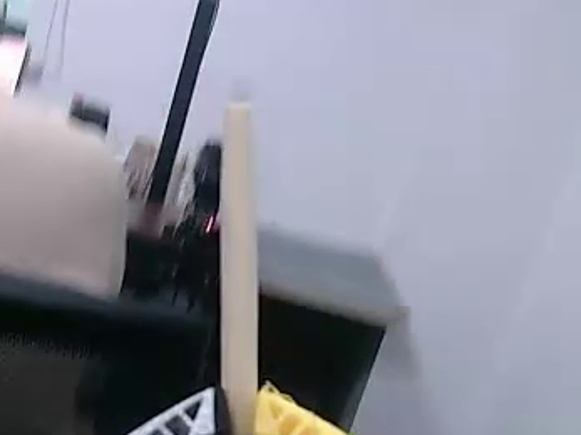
the depth at pixel <67, 54>, in centimetres?

192

Estimate the distance from the camera to pixel <498, 385>. Answer in centimetres.

173

Is pixel <287, 35> less than 500 centimetres out from the lens? Write 1 for yes and 0 for no.

1

Estimate the distance that separates pixel <342, 163> and pixel <277, 56>. Answer in centimetres.

30

What's the camera depth reading for pixel <51, 46>, in centimetres?

193

